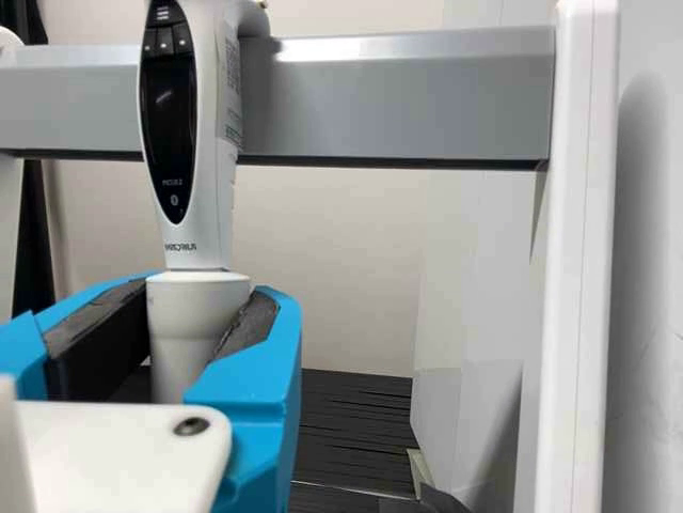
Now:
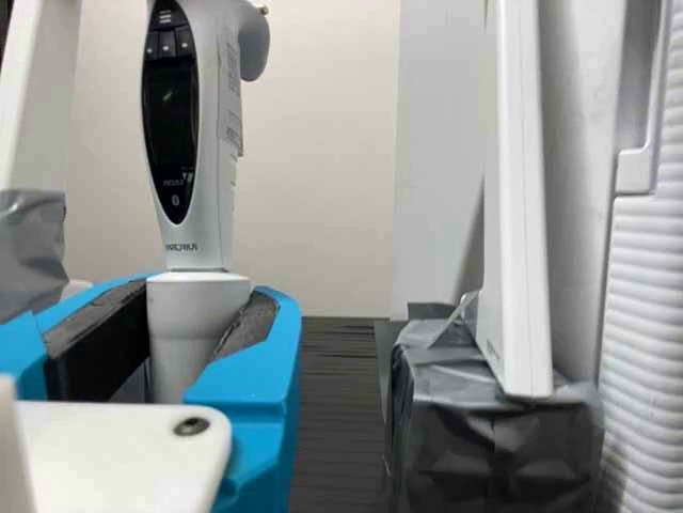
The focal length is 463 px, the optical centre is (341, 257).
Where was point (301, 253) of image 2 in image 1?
[327, 284]
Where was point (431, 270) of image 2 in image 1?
[454, 425]
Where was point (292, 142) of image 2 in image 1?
hidden
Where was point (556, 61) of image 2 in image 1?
[630, 305]
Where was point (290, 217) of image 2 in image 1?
[317, 245]
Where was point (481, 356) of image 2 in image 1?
out of view
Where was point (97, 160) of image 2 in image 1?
[121, 177]
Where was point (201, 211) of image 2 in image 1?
moved
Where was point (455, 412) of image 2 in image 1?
out of view
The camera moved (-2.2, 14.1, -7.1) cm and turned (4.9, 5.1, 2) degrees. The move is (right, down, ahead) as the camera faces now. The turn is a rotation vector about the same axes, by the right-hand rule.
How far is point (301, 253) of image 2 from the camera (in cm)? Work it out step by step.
Match in image 1: (327, 284)
Lens distortion: small
Corrected for the turn = (327, 284) rotated by (-4.9, -5.1, -2) degrees = (287, 326)
Disparity in y = 326 - 253 = 73 px
Pixels from centre = 326 - 257 = 69 px
Depth = (focal length * move down - pixels from centre * move ahead) / disparity = (463 * 14.1 - 69 * (-7.1)) / 73 = (6528.3 - (-489.9)) / 73 = 7018.2 / 73 = 96.1 cm
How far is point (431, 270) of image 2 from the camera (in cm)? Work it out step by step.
Match in image 1: (454, 425)
Lens distortion: small
Corrected for the turn = (454, 425) rotated by (-4.9, -5.1, -2) degrees = (421, 464)
Disparity in y = 464 - 270 = 194 px
Pixels from centre = 464 - 257 = 207 px
Depth = (focal length * move down - pixels from centre * move ahead) / disparity = (463 * 14.1 - 207 * (-7.1)) / 194 = (6528.3 - (-1469.7)) / 194 = 7998 / 194 = 41.2 cm
